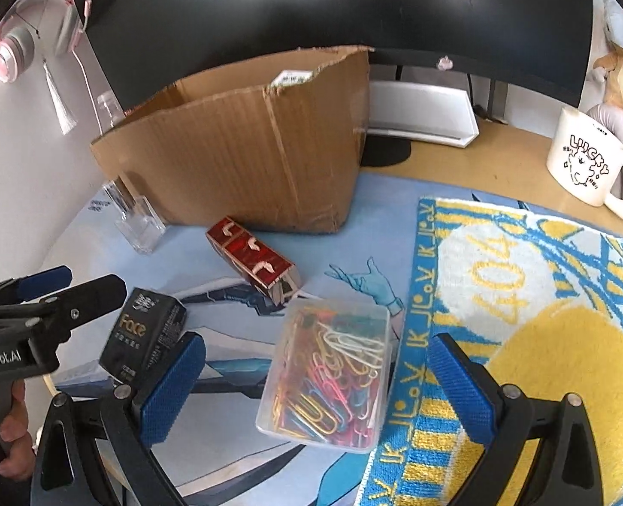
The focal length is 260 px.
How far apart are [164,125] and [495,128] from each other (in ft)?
1.308

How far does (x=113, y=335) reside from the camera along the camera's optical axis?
135 mm

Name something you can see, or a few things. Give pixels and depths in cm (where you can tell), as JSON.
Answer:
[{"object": "blue-yellow towel", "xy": [532, 324], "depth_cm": 11.2}, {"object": "box", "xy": [249, 154], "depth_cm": 13.4}, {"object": "large black monitor", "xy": [318, 12]}, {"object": "white mug", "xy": [588, 162]}]

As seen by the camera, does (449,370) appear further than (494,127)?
No

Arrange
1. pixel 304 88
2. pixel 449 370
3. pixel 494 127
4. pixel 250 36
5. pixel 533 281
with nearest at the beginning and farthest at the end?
pixel 449 370, pixel 304 88, pixel 533 281, pixel 250 36, pixel 494 127

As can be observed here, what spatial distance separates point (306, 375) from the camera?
10.7 centimetres

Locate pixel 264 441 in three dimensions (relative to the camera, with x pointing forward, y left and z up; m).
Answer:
(0.105, 0.023, -0.092)

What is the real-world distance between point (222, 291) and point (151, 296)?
1.94 inches

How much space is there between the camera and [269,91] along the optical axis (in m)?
0.101

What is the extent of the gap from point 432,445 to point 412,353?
1.96 inches

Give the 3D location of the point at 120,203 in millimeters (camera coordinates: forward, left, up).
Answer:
(171, 155, 41)

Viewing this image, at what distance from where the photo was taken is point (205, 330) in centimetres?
15.0

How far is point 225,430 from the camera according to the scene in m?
0.109

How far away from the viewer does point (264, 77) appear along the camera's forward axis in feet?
0.762

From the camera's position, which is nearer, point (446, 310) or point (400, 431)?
point (400, 431)

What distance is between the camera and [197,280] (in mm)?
178

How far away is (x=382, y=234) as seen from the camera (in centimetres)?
17.9

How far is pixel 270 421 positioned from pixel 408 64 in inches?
11.61
